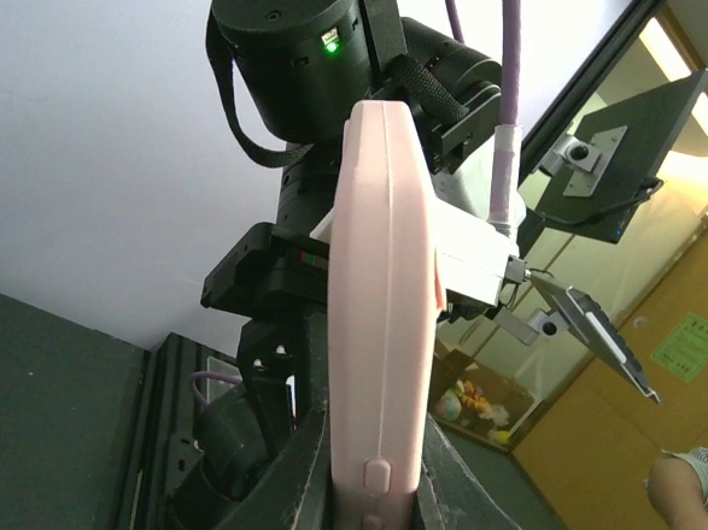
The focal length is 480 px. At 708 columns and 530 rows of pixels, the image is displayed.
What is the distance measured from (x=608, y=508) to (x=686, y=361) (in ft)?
3.247

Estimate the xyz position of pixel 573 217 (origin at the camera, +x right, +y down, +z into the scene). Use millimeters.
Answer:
(321, -70, 683)

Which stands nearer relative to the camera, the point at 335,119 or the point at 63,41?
the point at 335,119

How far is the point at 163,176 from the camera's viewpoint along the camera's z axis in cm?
59.6

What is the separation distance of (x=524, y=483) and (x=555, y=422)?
490 millimetres

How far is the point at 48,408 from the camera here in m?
0.454

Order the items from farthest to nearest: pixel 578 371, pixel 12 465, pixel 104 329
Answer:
pixel 578 371, pixel 104 329, pixel 12 465

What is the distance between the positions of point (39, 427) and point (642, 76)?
3.002 m

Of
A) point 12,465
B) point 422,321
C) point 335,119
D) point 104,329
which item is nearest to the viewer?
point 422,321

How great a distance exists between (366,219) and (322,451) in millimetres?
41

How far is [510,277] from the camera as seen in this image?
15.8cm

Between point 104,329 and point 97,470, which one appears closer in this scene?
point 97,470

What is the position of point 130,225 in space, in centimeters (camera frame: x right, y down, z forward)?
(-28.4, -5.0, 60.7)

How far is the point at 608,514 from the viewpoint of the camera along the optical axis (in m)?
2.666

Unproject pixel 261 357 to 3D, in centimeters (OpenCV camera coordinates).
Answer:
(-4.0, 4.0, 20.3)

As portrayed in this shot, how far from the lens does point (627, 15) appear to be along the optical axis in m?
0.689

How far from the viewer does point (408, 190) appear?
2.46 inches

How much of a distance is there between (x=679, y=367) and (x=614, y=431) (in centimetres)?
55.0

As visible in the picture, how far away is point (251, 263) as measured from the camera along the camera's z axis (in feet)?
0.604

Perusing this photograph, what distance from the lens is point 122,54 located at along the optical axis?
53.5cm

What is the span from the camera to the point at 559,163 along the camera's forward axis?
0.732m

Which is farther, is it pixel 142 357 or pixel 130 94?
pixel 142 357

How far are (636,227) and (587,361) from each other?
3.231 ft
